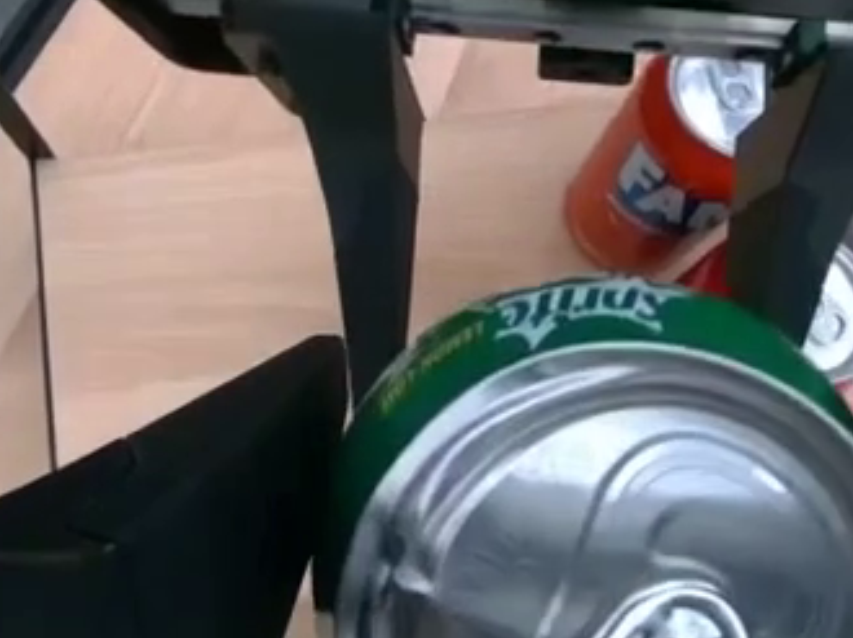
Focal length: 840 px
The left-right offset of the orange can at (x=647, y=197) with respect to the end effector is three centimetres to the right.
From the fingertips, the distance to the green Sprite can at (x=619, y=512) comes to four centimetres.
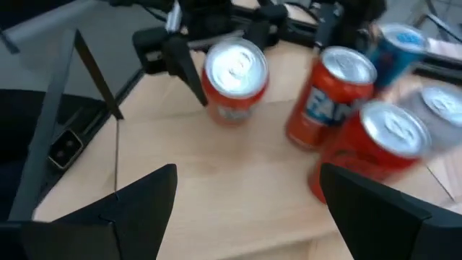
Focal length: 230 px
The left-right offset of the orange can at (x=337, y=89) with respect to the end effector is ten centimetres to the right.
